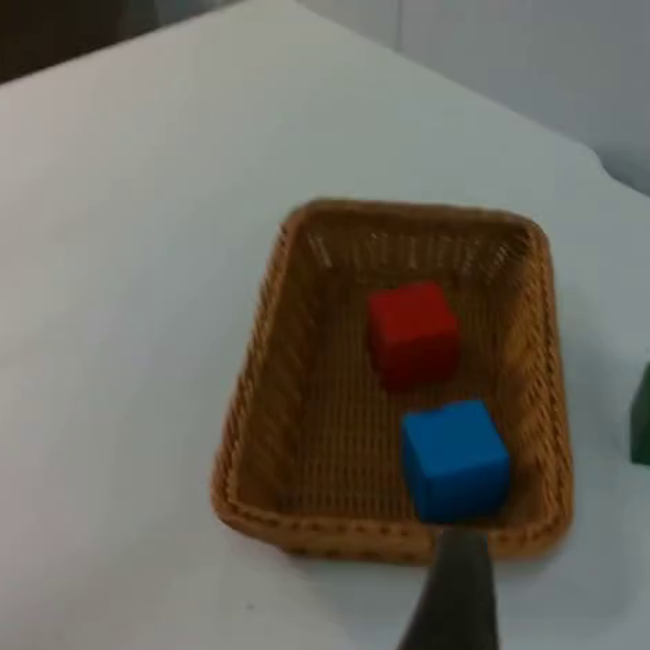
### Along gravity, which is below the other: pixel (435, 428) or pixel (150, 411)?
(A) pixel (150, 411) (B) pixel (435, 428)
A

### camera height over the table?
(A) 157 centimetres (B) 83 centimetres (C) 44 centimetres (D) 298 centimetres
C

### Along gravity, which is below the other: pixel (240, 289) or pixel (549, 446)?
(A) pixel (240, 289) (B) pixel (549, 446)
A

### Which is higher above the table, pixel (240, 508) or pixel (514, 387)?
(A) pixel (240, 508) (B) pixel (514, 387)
A

